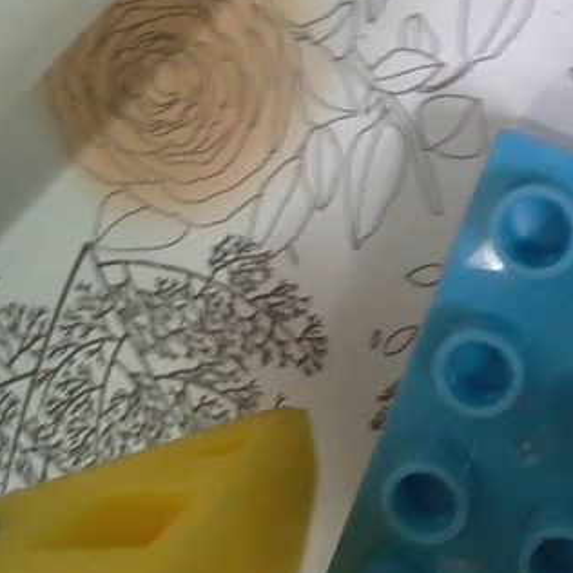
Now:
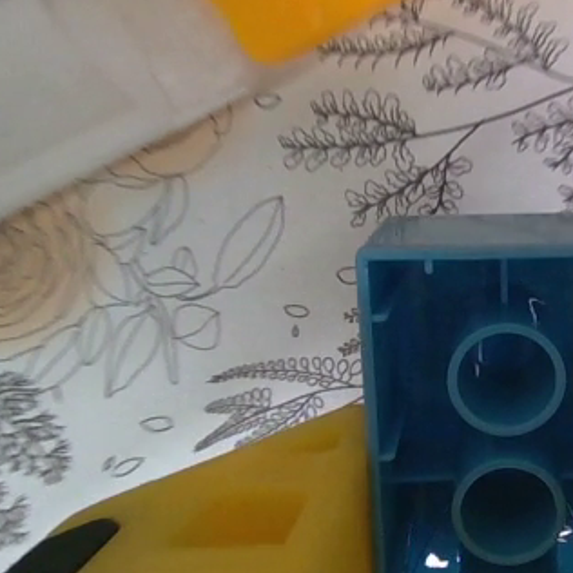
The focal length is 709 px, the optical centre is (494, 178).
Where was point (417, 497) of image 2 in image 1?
moved
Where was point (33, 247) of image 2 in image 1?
[223, 62]
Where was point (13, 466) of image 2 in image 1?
[263, 358]
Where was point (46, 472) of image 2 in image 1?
[301, 360]
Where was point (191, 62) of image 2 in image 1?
out of view
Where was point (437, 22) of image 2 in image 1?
out of view
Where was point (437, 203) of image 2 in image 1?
out of view
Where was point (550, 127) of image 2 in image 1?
out of view
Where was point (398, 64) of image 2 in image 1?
out of view
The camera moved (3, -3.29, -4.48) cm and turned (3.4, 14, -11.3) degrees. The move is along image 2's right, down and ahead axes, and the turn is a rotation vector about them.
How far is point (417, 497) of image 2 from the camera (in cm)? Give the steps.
In image 1: it moved, so can't triangulate
Estimated depth: about 8.3 cm
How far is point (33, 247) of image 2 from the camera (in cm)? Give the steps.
In image 1: (223, 62)
Lens distortion: small
Corrected for the turn = (223, 62) rotated by (-3.4, -14, 11.3) degrees = (34, 17)
Shift in y = 17 - 247 = -230 px
Pixels from centre = 17 - 178 = -161 px
Depth = (focal length * move down - pixels from centre * move ahead) / shift = (709 * (-3.29) - (-161) * (-4.48)) / (-230) = (-2332.61 - 721.28) / (-230) = -3053.89 / (-230) = 13.3 cm
